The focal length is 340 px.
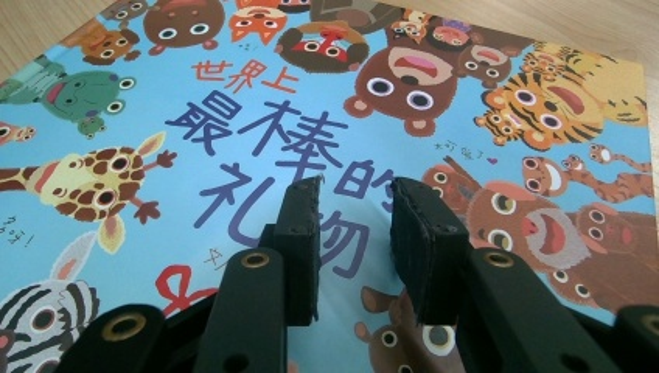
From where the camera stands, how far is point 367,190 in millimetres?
121

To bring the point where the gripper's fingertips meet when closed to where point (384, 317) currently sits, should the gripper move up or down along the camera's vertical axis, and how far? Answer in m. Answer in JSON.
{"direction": "down", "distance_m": 0.030}

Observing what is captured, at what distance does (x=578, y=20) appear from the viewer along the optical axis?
0.211 m

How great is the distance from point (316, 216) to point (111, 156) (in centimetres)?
9.7

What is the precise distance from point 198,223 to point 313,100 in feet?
0.228

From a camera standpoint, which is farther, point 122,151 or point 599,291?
point 122,151

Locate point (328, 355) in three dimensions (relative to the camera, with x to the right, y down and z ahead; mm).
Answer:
(0, 47, 93)

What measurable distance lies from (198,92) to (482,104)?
12.3 cm

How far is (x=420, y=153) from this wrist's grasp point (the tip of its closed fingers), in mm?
38

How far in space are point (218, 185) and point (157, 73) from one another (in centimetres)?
7.2

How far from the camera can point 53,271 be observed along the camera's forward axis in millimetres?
106

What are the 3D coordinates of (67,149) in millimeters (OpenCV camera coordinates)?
(-103, -15, 132)

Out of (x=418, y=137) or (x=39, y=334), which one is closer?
(x=39, y=334)

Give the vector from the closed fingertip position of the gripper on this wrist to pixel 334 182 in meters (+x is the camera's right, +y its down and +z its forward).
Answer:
(-0.006, -0.010, 0.011)

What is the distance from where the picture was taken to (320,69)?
0.156 metres

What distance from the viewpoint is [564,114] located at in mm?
141

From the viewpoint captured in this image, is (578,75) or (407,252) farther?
(578,75)

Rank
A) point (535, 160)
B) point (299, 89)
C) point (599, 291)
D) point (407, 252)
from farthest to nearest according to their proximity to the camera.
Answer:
point (299, 89) > point (535, 160) > point (599, 291) > point (407, 252)

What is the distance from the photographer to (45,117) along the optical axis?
141 millimetres

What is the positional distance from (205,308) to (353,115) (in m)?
0.098

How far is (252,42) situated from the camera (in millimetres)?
166

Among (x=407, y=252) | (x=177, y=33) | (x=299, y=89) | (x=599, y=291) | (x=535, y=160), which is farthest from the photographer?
(x=177, y=33)

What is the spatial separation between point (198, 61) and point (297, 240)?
4.96 inches

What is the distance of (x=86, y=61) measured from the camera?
0.160 metres

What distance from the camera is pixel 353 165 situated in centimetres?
12.7

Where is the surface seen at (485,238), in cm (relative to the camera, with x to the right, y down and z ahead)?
(5.2, 1.7, 11.1)

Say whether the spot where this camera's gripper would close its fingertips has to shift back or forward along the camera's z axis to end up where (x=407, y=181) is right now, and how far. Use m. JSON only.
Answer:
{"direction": "back", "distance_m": 0.019}
